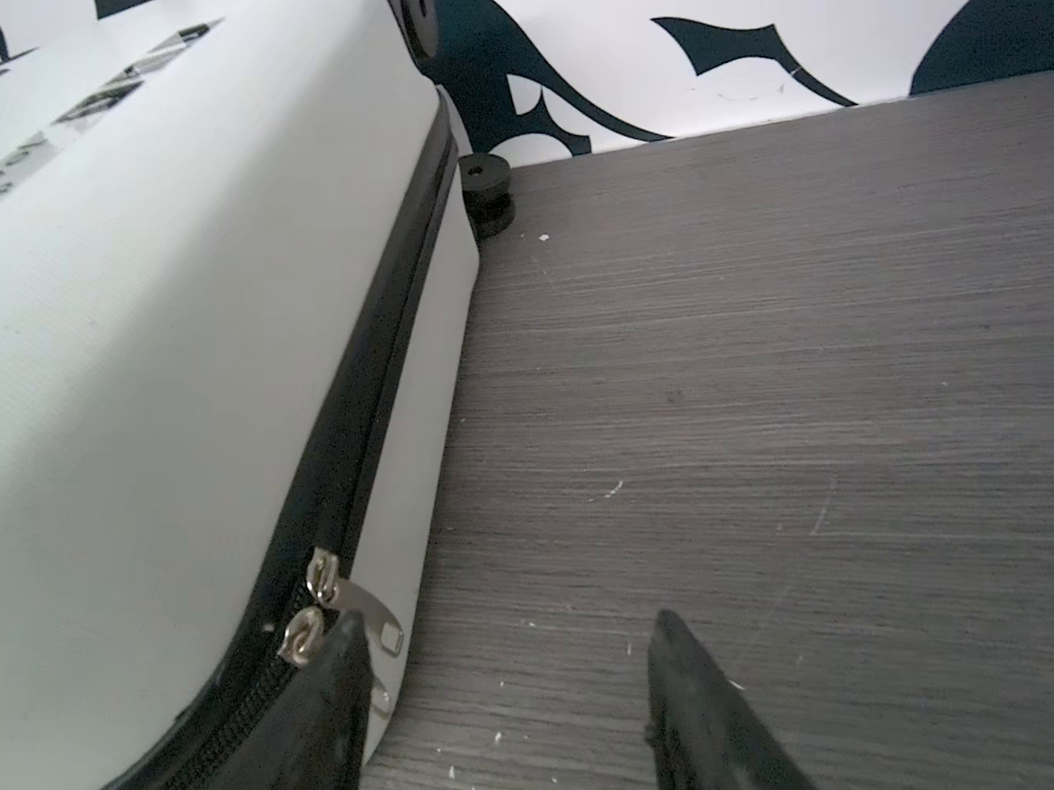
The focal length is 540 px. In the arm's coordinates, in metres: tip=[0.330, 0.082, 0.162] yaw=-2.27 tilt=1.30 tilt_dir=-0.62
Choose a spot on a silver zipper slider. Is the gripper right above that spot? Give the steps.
Silver zipper slider: at (330, 588)
Where the gripper would land: (634, 789)
Gap right in the image ≈ -0.068 m
Gap up in the image ≈ 0.033 m
Image right, in the arm's axes = (cos(yaw), sin(yaw)) = (cos(-2.27), sin(-2.27)) = (-0.644, -0.765)
Image up, in the arm's axes = (-sin(yaw), cos(yaw)) = (0.765, -0.644)
Move = gap right * image right + gap up * image up = -0.068 * (-0.644, -0.765) + 0.033 * (0.765, -0.644) = (0.069, 0.031) m
Target = tip + move = (0.330, 0.082) + (0.069, 0.031) = (0.399, 0.113) m
Distance to move = sqrt(0.069^2 + 0.031^2) = 0.076 m
Lined up (within 0.02 m)? 0.076 >= 0.02, so no
